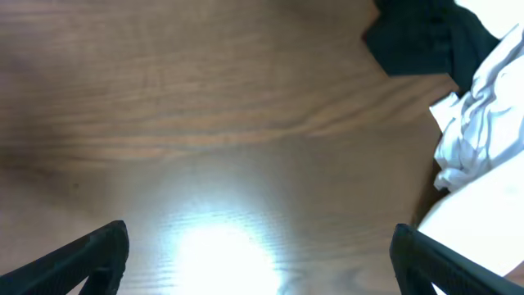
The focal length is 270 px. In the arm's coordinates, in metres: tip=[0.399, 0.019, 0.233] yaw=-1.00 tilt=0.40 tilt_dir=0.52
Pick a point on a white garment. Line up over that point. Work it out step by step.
White garment: pixel (479, 119)
Where the gripper would land: (256, 168)
Error right in the picture ≈ 0.252 m
Error up in the picture ≈ 0.061 m
Picture right, in the arm's axes = (cos(yaw), sin(yaw)) = (cos(-1.00), sin(-1.00)) = (0.540, -0.841)
Picture up, in the arm's axes = (-sin(yaw), cos(yaw)) = (0.841, 0.540)
Move = error right × picture right + error up × picture up = 0.252 × (0.540, -0.841) + 0.061 × (0.841, 0.540) = (0.187, -0.179) m
New position = tip + move = (0.399, 0.019) + (0.187, -0.179) = (0.586, -0.160) m
Length of the move = √(0.187² + (-0.179)²) = 0.259 m
Lined up to begin with (within 0.02 m)? 0.259 ≥ 0.02, so no
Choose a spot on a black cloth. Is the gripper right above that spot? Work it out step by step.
Black cloth: pixel (428, 37)
Where the gripper would land: (256, 168)
Error right in the picture ≈ 0.201 m
Error up in the picture ≈ 0.158 m
Picture right, in the arm's axes = (cos(yaw), sin(yaw)) = (cos(-1.00), sin(-1.00)) = (0.540, -0.841)
Picture up, in the arm's axes = (-sin(yaw), cos(yaw)) = (0.841, 0.540)
Move = error right × picture right + error up × picture up = 0.201 × (0.540, -0.841) + 0.158 × (0.841, 0.540) = (0.241, -0.084) m
New position = tip + move = (0.399, 0.019) + (0.241, -0.084) = (0.640, -0.065) m
Length of the move = √(0.241² + (-0.084)²) = 0.255 m
Lined up (within 0.02 m)? 0.255 ≥ 0.02, so no
